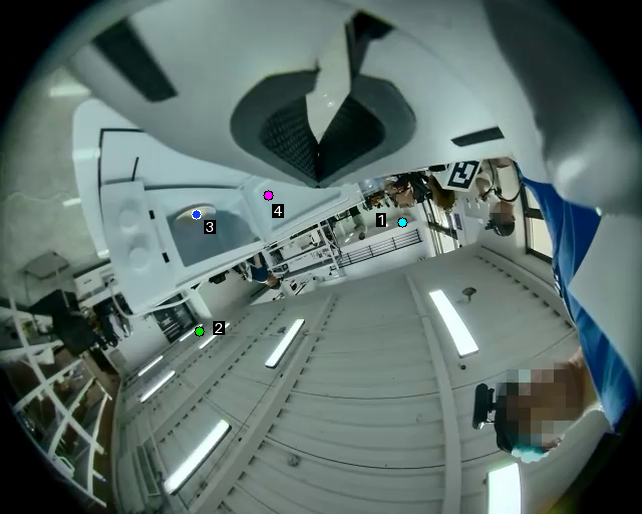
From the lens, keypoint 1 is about 4.62 m away.
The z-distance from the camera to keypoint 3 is 0.39 m.
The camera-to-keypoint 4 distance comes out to 0.46 m.
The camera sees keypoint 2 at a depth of 3.85 m.
